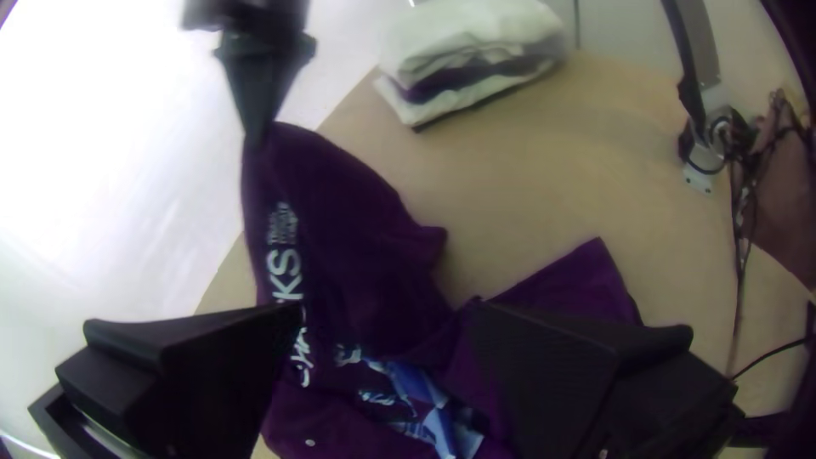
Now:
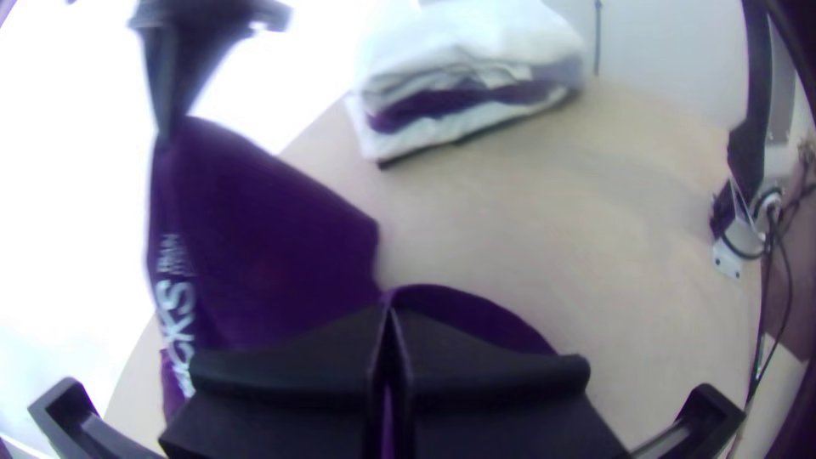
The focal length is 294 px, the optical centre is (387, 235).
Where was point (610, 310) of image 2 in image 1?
[607, 212]
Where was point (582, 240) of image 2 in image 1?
[578, 167]
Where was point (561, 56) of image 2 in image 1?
[545, 35]
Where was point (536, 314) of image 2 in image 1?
[553, 218]
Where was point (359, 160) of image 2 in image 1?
[399, 126]
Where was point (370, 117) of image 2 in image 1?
[404, 92]
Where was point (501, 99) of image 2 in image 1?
[502, 72]
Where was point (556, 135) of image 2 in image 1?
[548, 97]
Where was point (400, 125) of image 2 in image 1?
[428, 96]
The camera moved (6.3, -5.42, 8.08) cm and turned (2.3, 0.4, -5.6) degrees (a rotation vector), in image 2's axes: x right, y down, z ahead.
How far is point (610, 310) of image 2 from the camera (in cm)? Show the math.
Match in image 1: (607, 212)
Lens distortion: too large to triangulate
Depth ≈ 18.9 cm
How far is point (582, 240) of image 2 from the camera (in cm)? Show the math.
Match in image 1: (578, 167)
Lens distortion: too large to triangulate
Depth ≈ 23.2 cm
